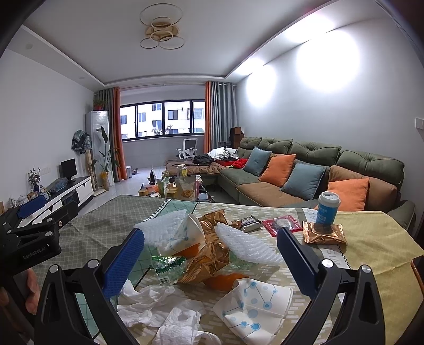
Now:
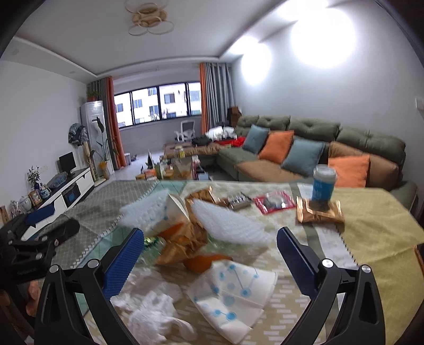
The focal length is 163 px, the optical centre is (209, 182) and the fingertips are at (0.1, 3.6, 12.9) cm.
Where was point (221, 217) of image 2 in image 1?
[244, 239]
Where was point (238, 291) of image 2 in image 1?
[261, 304]
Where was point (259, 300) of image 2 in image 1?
[279, 311]
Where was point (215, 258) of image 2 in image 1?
[235, 277]
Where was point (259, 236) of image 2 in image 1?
[273, 257]
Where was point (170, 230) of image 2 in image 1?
[189, 249]
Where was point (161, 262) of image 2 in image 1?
[185, 281]
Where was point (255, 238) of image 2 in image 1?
[270, 259]
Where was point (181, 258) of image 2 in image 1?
[205, 277]
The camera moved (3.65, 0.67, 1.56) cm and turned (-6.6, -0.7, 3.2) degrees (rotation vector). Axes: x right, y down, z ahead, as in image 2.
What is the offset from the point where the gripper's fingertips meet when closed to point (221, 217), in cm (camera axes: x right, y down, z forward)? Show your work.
In image 1: (244, 239)
Lens distortion: too large to triangulate
Depth by eye ≈ 18.1 cm
Right of the camera = (x - centre x) · depth / focal length = (221 - 209) · 18.1 / 163 = 1.3 cm
Down from the camera = (y - centre y) · depth / focal length = (217 - 182) · 18.1 / 163 = 3.9 cm
From the fingertips = (right, down, depth) - fingertips = (1.3, 3.9, 18.1) - (0.1, 3.6, 12.9) = (1.2, 0.3, 5.2) cm
Would the fingertips close on that exact spot? no
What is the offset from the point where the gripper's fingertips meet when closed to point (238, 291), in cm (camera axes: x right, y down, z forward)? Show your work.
In image 1: (261, 304)
Lens distortion: too large to triangulate
Depth by eye ≈ 13.2 cm
Right of the camera ≈ 2.8 cm
Down from the camera ≈ 10.6 cm
From the fingertips = (right, down, depth) - fingertips = (2.8, 10.6, 13.2) - (0.1, 3.6, 12.9) = (2.7, 7.0, 0.3) cm
Would the fingertips close on that exact spot? no
